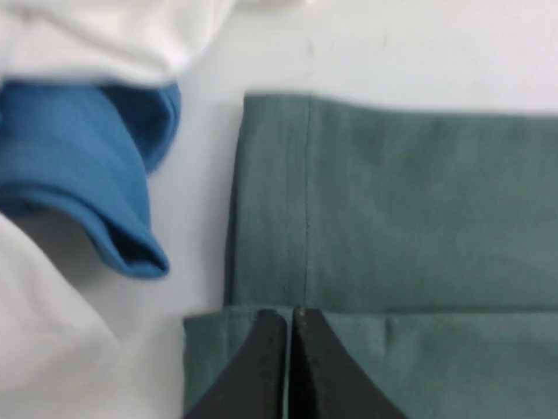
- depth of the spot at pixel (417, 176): 16.6 centimetres.
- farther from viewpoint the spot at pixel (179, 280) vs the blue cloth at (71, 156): The spot at pixel (179, 280).
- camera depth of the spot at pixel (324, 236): 15.8 centimetres.
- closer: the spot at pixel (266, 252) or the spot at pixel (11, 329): The spot at pixel (11, 329).
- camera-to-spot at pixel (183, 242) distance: 16.1 centimetres.
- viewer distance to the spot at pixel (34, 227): 16.0 centimetres.
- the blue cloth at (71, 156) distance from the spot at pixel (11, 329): 4.4 centimetres.
